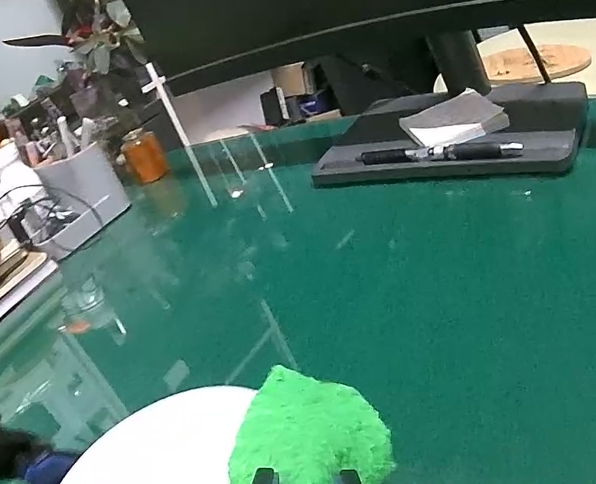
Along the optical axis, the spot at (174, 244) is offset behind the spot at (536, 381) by 27.8cm.
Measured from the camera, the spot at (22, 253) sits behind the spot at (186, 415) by 37.2cm.
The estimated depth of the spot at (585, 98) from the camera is 45.1cm.
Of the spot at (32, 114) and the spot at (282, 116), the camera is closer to the spot at (32, 114).
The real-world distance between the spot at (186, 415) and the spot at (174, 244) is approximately 32.0cm.
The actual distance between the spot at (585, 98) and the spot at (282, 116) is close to 165.1cm.
